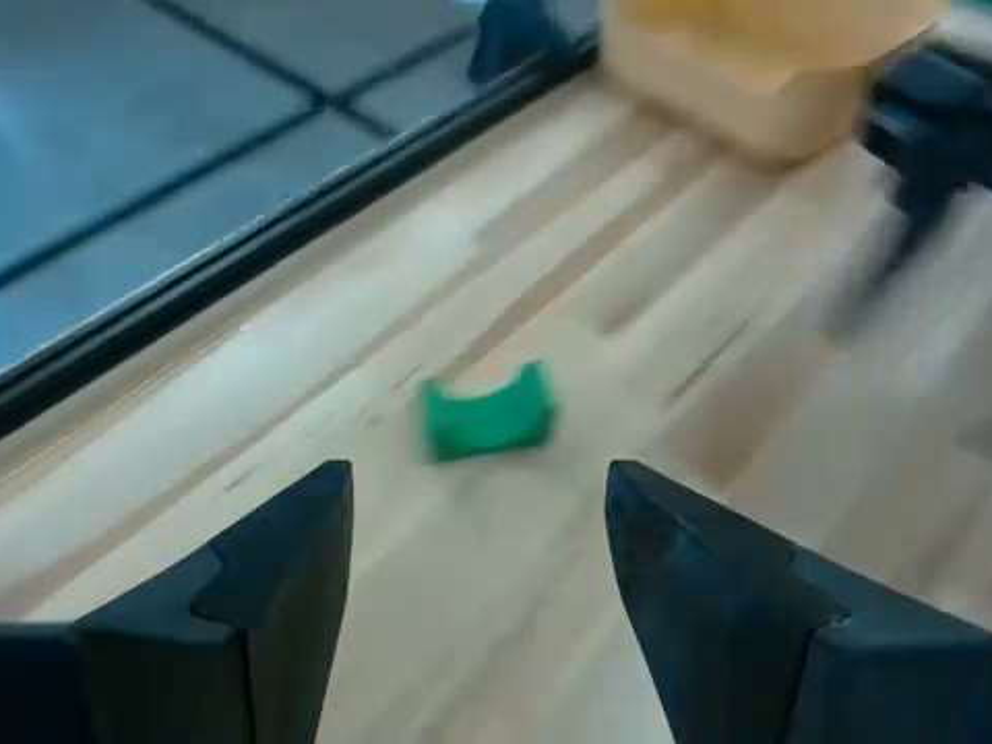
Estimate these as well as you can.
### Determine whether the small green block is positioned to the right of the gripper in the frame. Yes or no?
yes

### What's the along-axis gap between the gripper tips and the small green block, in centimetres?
The approach depth from the fingertips to the small green block is about 20.1 centimeters.

